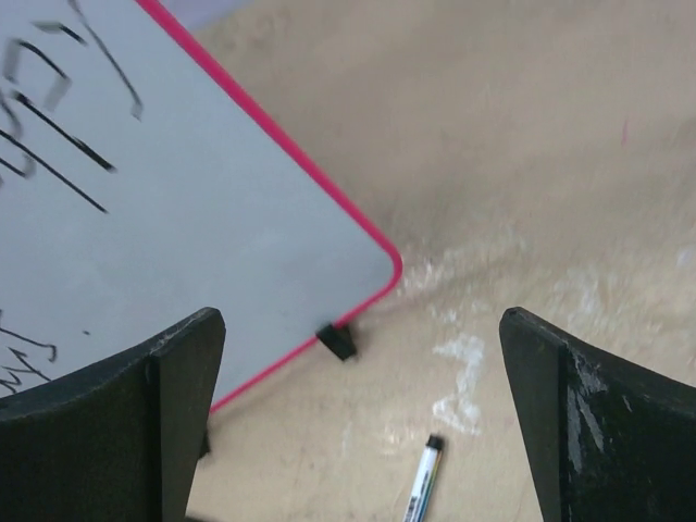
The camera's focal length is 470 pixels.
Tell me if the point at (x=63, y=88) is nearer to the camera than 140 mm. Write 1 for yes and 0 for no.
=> 0
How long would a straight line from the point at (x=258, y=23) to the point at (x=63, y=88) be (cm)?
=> 36.1 cm or so.
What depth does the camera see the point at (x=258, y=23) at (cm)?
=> About 51.7 cm from the camera.
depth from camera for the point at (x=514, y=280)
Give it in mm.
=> Maybe 294 mm.
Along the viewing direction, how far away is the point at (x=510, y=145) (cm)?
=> 32.3 cm, roughly.
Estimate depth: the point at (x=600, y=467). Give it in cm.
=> The point at (x=600, y=467) sits about 7.9 cm away.
